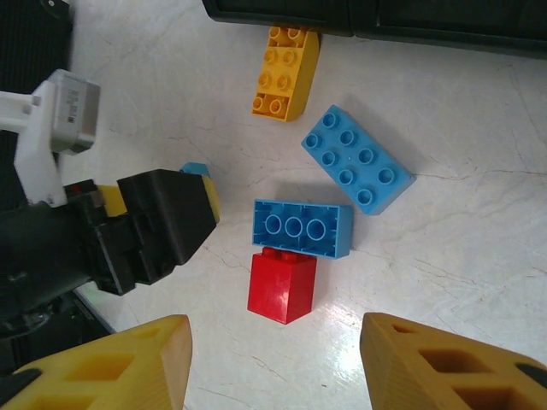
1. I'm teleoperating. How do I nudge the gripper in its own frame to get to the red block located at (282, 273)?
right: 0.6 cm, down: 5.7 cm, forward: 10.1 cm
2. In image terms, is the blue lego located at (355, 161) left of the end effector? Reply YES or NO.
NO
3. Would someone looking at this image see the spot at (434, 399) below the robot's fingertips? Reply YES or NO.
YES
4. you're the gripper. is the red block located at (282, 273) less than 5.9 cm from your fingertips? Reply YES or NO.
NO
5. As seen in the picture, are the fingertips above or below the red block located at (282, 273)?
below
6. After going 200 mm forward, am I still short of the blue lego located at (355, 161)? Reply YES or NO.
NO
